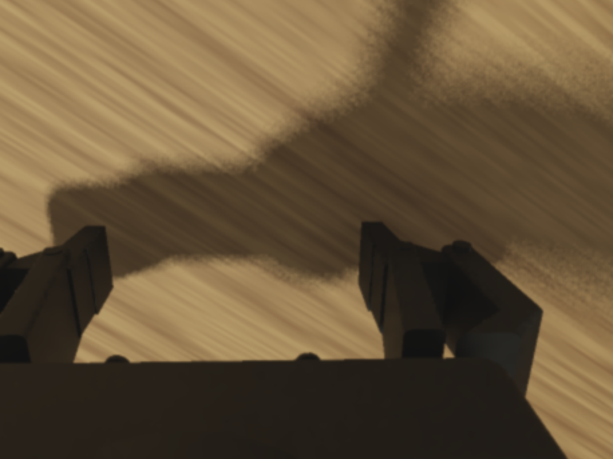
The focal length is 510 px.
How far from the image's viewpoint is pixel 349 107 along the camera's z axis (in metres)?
0.145

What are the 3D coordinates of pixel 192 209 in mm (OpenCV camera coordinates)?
(-35, -6, 154)

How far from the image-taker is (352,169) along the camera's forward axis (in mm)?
152

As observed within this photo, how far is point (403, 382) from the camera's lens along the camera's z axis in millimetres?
83

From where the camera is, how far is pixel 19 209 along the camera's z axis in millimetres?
151

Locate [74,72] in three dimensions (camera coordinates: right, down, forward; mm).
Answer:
(-65, -44, 137)

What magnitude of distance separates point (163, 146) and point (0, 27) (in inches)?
2.13

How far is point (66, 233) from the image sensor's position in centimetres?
15.5

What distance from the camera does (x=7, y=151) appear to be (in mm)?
144

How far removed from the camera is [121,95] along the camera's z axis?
0.459 ft

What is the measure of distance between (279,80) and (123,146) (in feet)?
0.163

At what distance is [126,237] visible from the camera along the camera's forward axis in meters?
0.157

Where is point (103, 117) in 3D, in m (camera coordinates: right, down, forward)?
(-0.059, -0.033, 0.142)

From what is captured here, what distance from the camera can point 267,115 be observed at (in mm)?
145
